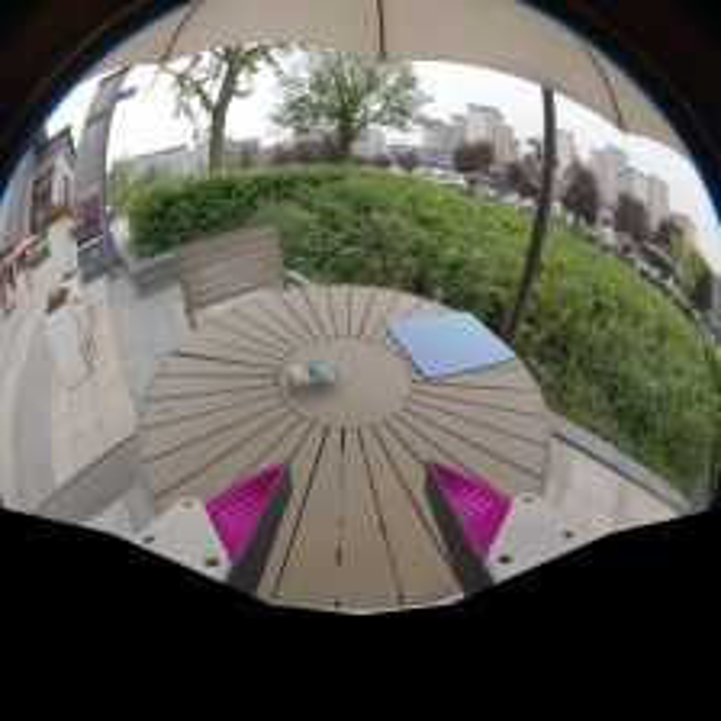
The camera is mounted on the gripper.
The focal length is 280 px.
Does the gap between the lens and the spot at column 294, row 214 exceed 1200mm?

yep

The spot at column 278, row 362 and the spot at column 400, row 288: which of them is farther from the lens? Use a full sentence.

Of the spot at column 278, row 362 and the spot at column 400, row 288, the more remote from the camera is the spot at column 400, row 288.

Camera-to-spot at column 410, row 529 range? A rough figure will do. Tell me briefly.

The spot at column 410, row 529 sits 298mm from the camera.

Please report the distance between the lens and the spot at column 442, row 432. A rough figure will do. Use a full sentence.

By my estimate, the spot at column 442, row 432 is 424mm from the camera.

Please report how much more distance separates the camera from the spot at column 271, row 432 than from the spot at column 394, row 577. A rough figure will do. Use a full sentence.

Seen from the camera, the spot at column 271, row 432 lies further off than the spot at column 394, row 577 by about 157mm.

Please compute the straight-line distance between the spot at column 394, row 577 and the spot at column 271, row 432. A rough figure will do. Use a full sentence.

From the spot at column 394, row 577 to the spot at column 271, row 432 it is 271mm.

